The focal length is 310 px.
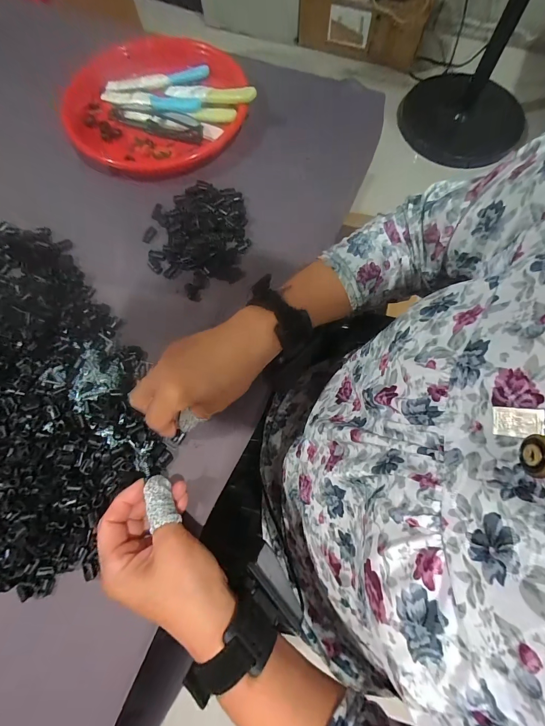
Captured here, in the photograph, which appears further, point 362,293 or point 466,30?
point 466,30

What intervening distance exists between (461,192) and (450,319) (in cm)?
12.5

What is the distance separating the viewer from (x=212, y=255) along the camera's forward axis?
389 millimetres

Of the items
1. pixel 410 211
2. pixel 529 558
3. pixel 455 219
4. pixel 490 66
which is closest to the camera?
pixel 529 558

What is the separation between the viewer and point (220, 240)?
0.397m

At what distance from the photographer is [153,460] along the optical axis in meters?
0.313

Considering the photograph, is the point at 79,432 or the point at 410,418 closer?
the point at 410,418

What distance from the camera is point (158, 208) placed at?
0.409m

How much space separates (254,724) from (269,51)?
211.1cm

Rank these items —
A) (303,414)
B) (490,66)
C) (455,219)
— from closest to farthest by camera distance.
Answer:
(455,219)
(303,414)
(490,66)

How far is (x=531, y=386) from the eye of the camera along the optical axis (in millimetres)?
164

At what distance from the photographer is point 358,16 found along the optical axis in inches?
52.00

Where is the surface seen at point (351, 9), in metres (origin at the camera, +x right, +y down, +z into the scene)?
(0.322, -1.445, 1.278)

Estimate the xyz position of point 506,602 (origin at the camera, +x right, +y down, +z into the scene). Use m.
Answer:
(0.097, 0.099, 0.130)

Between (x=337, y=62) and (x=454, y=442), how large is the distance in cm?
199.3

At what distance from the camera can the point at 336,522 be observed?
0.838 feet

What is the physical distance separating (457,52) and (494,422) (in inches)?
80.75

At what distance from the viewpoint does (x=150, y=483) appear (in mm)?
270

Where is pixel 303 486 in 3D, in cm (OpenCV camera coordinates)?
(2.9, 11.6, 29.4)

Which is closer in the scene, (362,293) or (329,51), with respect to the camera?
(362,293)

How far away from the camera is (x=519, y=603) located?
12.7cm

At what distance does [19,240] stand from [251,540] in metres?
0.476

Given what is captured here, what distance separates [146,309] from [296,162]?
44.9 centimetres
